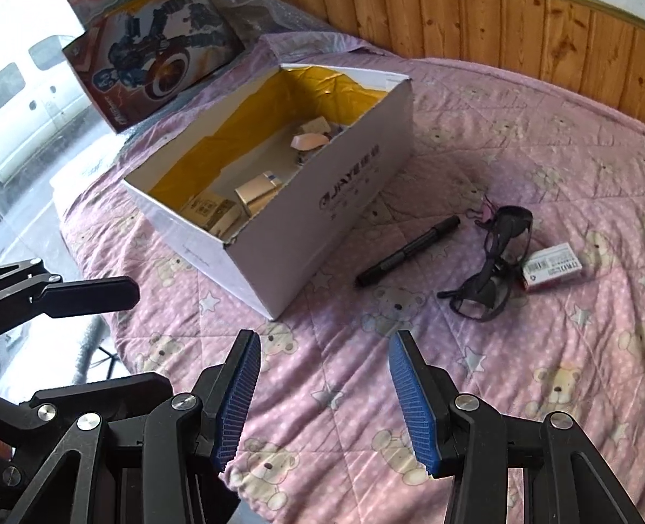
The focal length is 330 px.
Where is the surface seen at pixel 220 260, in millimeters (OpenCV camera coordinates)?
(-88, -1, 277)

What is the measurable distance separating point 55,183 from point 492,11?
110.4 cm

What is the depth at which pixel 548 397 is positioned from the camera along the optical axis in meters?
0.223

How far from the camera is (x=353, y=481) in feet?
0.738

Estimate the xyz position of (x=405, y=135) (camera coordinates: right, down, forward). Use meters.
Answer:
(0.104, -0.158, 0.389)

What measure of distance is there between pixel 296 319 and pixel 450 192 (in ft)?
0.788

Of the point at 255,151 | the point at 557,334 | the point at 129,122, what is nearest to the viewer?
the point at 557,334

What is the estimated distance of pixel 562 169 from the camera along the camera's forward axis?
14.56 inches

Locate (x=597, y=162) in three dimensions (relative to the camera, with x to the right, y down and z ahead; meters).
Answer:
(0.426, -0.149, 0.366)

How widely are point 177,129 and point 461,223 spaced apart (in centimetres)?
62.3

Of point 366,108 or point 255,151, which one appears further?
point 255,151

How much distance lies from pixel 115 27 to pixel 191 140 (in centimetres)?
61.2

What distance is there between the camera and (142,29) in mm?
631

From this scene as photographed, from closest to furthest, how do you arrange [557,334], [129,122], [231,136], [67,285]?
[67,285] < [557,334] < [231,136] < [129,122]

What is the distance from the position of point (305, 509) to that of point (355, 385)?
0.118m

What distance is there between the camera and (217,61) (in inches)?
31.11

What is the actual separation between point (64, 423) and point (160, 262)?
1.209 feet

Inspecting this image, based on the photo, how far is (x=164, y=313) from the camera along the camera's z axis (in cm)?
35.9

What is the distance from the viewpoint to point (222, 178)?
1.536 ft

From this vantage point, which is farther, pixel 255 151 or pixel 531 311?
pixel 255 151

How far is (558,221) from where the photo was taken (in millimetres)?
322

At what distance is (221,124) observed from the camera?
429mm

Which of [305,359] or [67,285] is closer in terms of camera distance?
[67,285]
